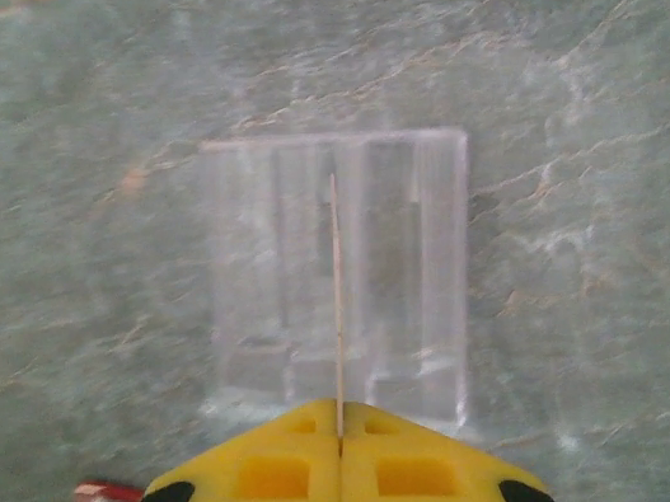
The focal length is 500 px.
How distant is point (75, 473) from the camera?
294mm

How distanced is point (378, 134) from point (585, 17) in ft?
0.31

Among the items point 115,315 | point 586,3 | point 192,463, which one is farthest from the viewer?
point 115,315

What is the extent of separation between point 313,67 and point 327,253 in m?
0.09

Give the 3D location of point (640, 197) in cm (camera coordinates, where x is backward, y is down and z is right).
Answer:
(-20.4, -2.2, 12.8)

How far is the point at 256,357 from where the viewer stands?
0.835ft

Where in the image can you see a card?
[338,295]

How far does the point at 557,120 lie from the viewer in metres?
0.20

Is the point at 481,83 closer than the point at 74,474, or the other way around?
the point at 481,83

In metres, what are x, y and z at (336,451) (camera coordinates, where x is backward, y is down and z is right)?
(-0.072, 0.029, 0.000)

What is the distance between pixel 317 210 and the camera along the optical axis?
0.23 m

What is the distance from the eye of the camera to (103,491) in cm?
28.6

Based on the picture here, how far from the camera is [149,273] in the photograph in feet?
0.85

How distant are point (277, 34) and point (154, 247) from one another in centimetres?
12.1

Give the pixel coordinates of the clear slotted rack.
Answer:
(416, 256)

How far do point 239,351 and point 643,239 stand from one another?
194 mm

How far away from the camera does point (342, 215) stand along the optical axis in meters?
0.23

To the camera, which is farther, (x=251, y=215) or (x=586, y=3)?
(x=251, y=215)

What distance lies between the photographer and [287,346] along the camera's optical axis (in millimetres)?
249
